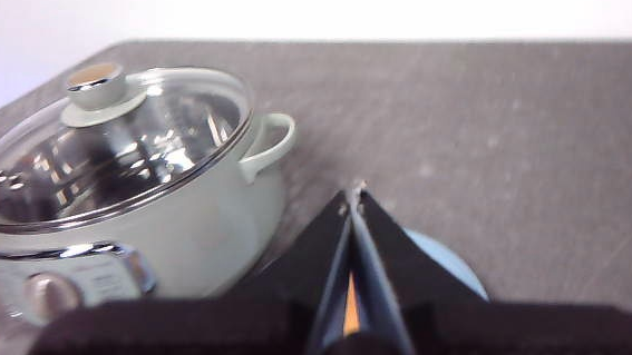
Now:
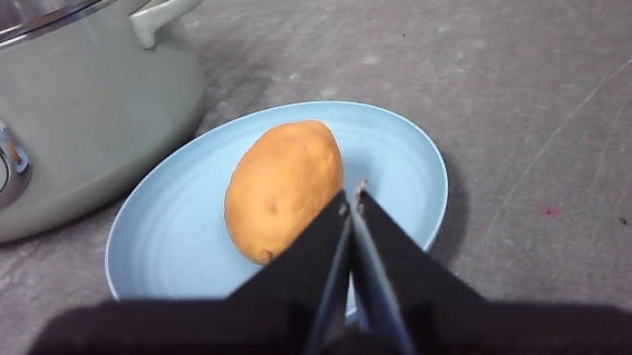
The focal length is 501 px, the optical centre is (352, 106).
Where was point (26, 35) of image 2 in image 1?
[163, 191]
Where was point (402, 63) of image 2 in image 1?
[455, 179]
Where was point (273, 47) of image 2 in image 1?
[338, 142]
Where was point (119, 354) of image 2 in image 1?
on the gripper
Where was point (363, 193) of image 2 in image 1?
on the gripper
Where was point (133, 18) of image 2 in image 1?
[241, 163]
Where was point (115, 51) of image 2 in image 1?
[226, 193]
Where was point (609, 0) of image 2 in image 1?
out of view
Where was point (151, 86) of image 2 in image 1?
[248, 214]
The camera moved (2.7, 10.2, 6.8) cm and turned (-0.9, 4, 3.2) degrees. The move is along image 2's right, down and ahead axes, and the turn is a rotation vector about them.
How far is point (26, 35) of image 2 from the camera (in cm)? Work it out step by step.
Match in image 1: (163, 191)
Lens distortion: small
Corrected for the turn = (163, 191) rotated by (0.9, -4, -3.2) degrees = (128, 197)
Shift in y = 197 - 35 = 162 px
Pixels from centre = 197 - 106 = 91 px
Depth = (focal length * move down - pixels from centre * move ahead) / shift = (501 * 10.2 - 91 * 6.8) / 162 = (5110.2 - 618.8) / 162 = 4491.4 / 162 = 27.7 cm
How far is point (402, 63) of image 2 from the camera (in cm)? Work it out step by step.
Match in image 1: (455, 179)
Lens distortion: small
Corrected for the turn = (455, 179) rotated by (0.9, -4, -3.2) degrees = (422, 165)
Shift in y = 165 - 63 = 102 px
Pixels from centre = 165 - 106 = 59 px
Depth = (focal length * move down - pixels from centre * move ahead) / shift = (501 * 10.2 - 59 * 6.8) / 102 = (5110.2 - 401.2) / 102 = 4709 / 102 = 46.2 cm
